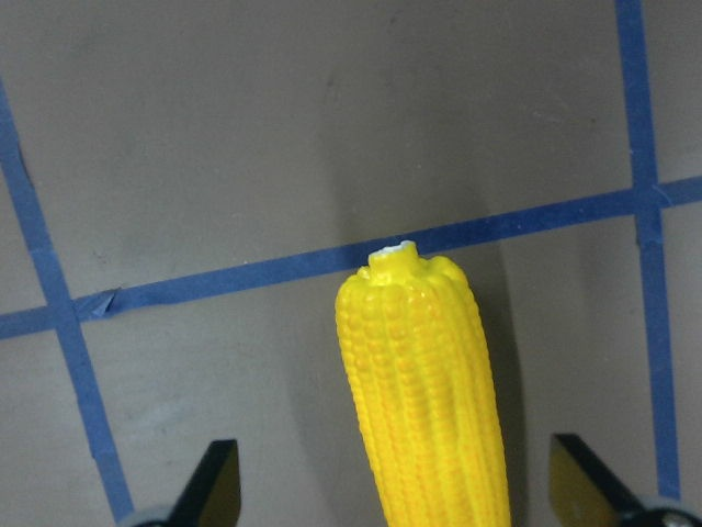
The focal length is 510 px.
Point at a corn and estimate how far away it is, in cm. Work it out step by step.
Position in the image: (412, 345)
Edge pixels: (355, 403), (491, 377)
Apparent size = √((491 − 355)² + (403 − 377)²) = 138 px
True size ≈ 4.8 cm
Depth = focal length × true size / apparent size = 510 × 4.8 / 138 = 17.7 cm
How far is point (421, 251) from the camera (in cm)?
20.3
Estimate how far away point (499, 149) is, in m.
0.20
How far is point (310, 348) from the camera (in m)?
0.21
